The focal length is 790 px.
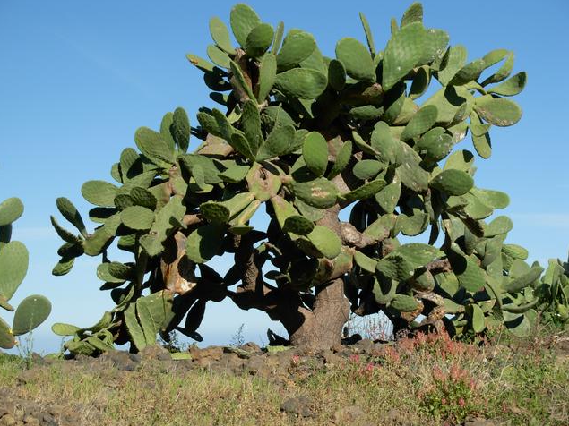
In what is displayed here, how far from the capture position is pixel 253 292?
27.2 feet

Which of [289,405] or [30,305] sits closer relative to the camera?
[289,405]

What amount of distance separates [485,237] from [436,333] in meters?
1.39

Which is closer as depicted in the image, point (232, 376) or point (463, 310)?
point (232, 376)

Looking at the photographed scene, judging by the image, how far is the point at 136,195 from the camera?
750cm

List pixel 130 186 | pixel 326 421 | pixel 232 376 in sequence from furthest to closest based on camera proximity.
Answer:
1. pixel 130 186
2. pixel 232 376
3. pixel 326 421

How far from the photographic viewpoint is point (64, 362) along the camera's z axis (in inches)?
272

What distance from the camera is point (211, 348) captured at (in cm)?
785

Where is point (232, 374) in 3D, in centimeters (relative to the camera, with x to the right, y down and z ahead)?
(-44, 137, 671)

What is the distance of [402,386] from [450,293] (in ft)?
10.6

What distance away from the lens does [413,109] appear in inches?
327

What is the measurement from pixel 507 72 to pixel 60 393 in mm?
6187

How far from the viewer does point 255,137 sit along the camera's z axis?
709 cm

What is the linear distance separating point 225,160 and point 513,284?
3.77m

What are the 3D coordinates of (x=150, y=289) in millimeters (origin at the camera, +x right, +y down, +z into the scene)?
(-1382, 793, 8219)

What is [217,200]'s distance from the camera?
784cm

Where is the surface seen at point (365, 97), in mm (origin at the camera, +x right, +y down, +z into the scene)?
(801, -1152, 7882)

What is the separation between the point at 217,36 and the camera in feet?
27.1

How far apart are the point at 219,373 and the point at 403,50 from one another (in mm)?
3485

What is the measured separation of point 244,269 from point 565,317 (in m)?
4.18

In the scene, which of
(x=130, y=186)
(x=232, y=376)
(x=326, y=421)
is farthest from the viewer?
(x=130, y=186)

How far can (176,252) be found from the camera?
7.76 meters
